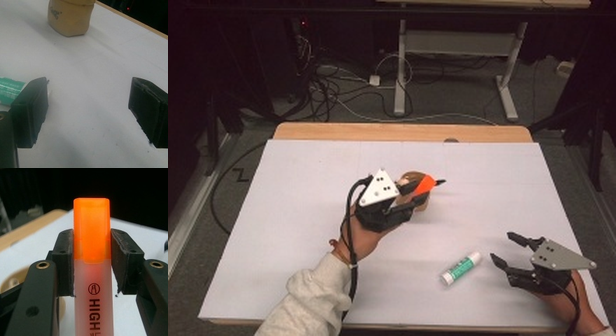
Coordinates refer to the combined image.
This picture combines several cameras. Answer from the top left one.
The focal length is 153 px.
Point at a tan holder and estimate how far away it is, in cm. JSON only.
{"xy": [70, 16], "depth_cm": 25.2}
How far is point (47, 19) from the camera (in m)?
0.313
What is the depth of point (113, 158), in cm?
13.4
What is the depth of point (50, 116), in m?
0.152
